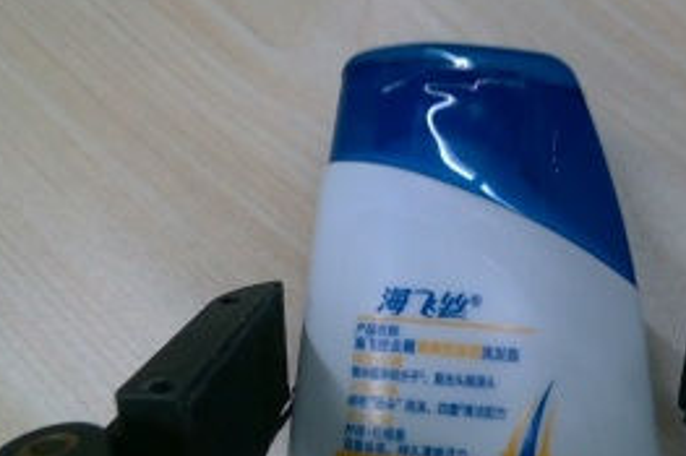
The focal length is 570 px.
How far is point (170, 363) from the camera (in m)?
0.069
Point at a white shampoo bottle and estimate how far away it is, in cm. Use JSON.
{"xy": [470, 394], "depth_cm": 7.8}
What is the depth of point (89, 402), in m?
0.117
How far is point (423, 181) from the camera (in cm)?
8.4
